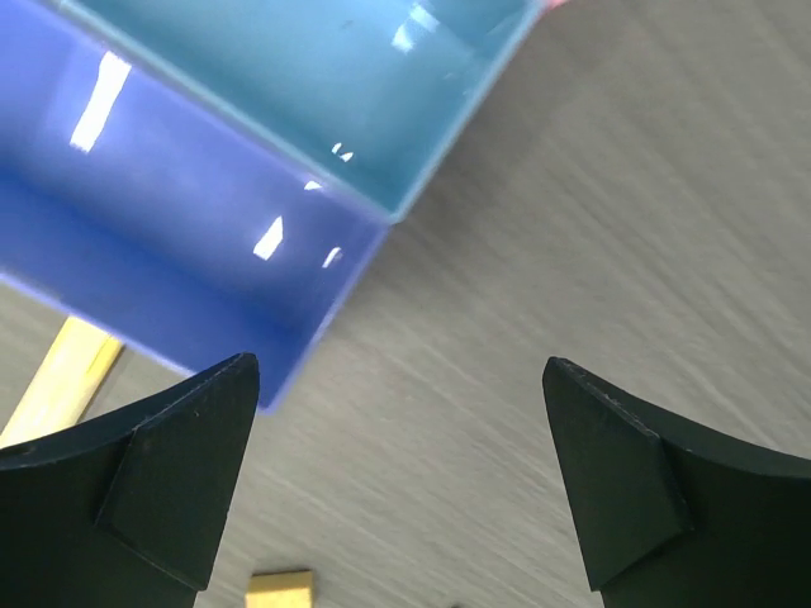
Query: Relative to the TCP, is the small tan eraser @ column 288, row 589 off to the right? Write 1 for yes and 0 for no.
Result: 0
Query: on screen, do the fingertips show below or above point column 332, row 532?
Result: above
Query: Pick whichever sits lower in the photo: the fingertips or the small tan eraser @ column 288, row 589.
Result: the small tan eraser @ column 288, row 589
